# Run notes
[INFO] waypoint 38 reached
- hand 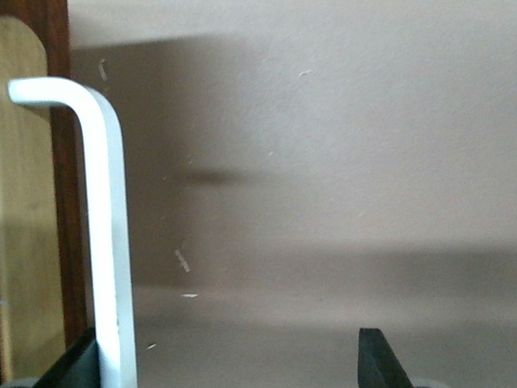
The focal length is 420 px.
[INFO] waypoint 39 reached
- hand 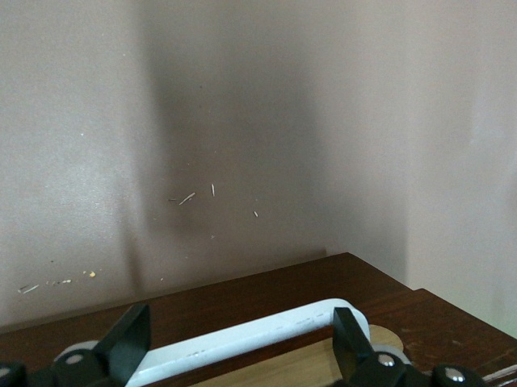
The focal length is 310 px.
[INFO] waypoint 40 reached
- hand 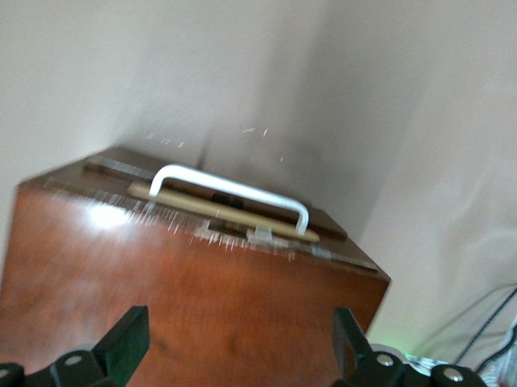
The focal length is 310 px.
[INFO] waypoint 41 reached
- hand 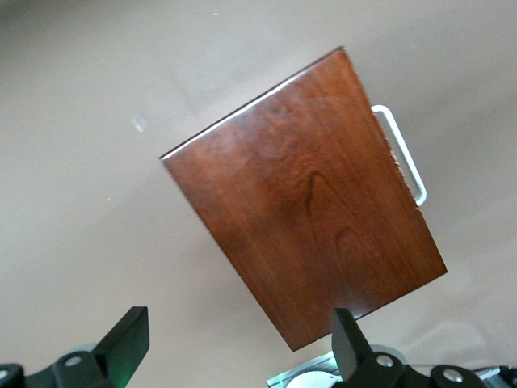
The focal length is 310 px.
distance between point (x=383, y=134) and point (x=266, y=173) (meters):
0.152
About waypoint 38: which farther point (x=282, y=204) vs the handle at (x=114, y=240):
point (x=282, y=204)
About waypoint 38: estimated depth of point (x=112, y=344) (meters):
0.133
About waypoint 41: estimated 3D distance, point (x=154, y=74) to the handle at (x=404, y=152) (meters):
0.440
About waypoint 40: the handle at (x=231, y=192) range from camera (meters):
0.320
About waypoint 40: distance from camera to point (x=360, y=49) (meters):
0.446
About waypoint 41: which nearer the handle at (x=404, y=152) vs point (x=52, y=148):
handle at (x=404, y=152)
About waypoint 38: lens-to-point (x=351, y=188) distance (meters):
0.261
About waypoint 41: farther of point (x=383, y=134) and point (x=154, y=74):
point (x=154, y=74)
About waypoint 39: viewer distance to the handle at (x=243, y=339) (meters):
0.138
